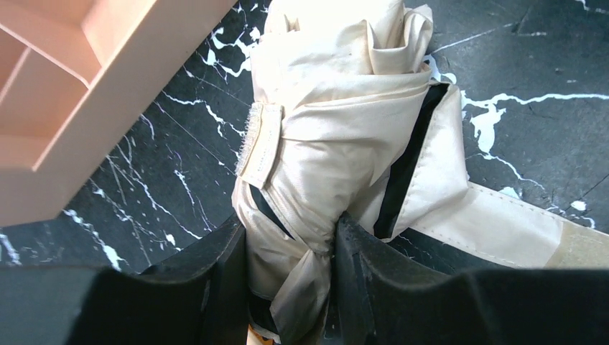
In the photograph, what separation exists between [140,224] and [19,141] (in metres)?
0.10

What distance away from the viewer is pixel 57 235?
0.908 feet

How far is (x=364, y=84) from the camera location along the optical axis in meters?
0.10

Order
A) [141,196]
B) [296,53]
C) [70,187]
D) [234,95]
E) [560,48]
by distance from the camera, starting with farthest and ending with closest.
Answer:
[70,187]
[141,196]
[234,95]
[560,48]
[296,53]

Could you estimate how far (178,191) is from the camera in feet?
0.69

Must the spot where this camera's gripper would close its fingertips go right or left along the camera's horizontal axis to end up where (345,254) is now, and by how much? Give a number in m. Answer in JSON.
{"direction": "right", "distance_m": 0.018}

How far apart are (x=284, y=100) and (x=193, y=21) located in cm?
11.5

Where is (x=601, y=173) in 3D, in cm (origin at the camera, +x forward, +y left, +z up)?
(11.6, -11.5, 0.1)

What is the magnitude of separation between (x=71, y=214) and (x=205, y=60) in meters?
0.19

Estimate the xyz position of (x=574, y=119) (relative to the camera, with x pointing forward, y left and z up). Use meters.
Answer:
(0.119, -0.107, 0.022)

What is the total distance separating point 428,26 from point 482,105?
0.145 feet

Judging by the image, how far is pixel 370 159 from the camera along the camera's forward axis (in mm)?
110

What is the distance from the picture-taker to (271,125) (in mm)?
105

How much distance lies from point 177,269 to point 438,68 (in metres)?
0.13

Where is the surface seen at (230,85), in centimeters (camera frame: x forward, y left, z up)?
(18.8, 4.2, 5.5)

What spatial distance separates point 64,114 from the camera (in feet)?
0.72

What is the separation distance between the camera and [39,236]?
290mm

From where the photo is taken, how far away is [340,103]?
10.0 centimetres

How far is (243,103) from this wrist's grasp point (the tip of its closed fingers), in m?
0.08

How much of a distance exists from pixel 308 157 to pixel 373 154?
0.03 meters

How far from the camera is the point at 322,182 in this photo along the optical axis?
0.11m

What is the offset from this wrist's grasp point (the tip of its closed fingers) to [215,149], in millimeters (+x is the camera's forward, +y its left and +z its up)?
(45, 50, 34)

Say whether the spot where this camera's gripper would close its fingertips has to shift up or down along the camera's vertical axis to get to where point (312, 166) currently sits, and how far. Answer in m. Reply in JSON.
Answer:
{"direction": "up", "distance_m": 0.021}

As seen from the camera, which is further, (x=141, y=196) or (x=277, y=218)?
(x=141, y=196)

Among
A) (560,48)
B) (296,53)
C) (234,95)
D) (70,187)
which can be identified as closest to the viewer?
(296,53)

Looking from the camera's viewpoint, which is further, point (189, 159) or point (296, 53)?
point (189, 159)
